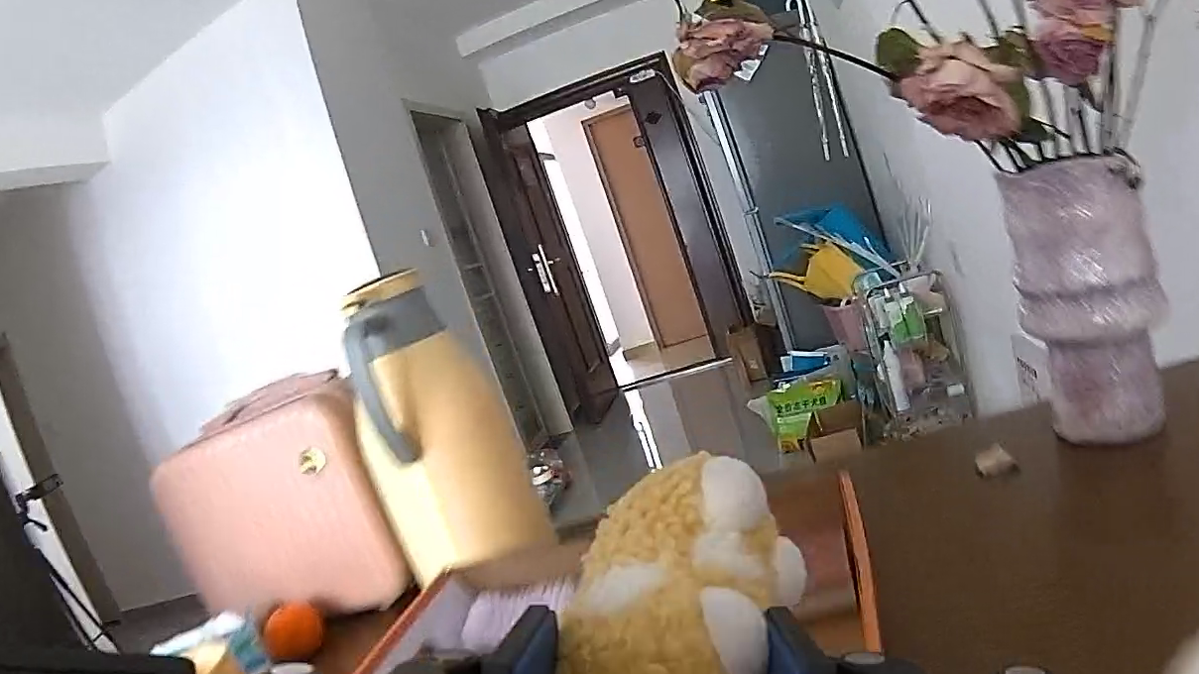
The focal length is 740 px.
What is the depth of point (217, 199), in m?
2.742
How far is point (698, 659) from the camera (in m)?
0.129
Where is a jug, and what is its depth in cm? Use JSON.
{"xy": [438, 440], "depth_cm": 60.5}
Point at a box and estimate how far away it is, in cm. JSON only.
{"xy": [835, 431], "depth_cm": 234.2}
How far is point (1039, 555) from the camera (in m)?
0.445
